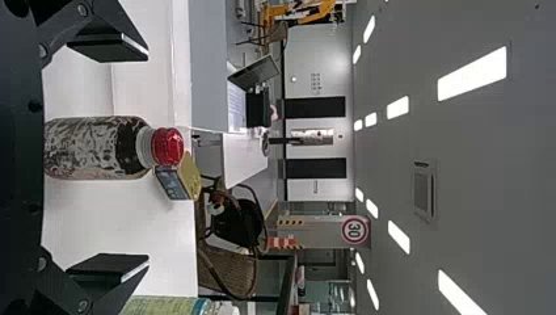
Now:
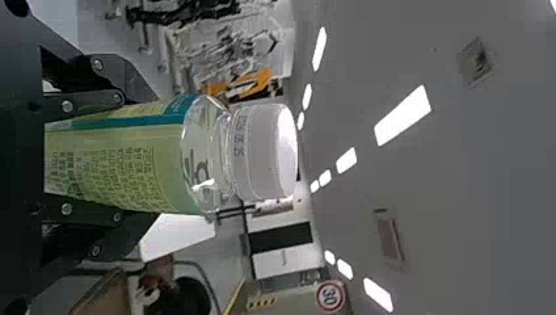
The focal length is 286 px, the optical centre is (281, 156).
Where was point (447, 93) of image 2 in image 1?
[533, 62]
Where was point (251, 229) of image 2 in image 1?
[289, 155]
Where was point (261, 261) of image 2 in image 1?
[294, 186]
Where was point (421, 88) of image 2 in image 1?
[503, 49]
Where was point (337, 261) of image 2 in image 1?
[366, 200]
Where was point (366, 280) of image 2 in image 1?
[390, 222]
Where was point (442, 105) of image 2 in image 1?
[522, 72]
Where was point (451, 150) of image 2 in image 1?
[515, 123]
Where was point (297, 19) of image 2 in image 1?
out of view
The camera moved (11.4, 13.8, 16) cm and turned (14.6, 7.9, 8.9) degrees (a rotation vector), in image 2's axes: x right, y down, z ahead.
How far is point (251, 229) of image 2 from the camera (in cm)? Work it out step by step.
In image 1: (289, 155)
Lens distortion: small
With the camera's turn undone = (289, 155) rotated by (-14.6, -7.9, -8.9) degrees = (255, 231)
Disparity in x = 255 - 251 = 4 px, too small to triangulate
Estimated depth ~ 792.7 cm
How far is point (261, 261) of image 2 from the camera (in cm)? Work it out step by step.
In image 1: (294, 186)
Lens distortion: small
With the camera's turn undone = (294, 186) rotated by (-14.6, -7.9, -8.9) degrees = (265, 264)
Disparity in x = 265 - 261 = 4 px, too small to triangulate
Estimated depth ~ 771.9 cm
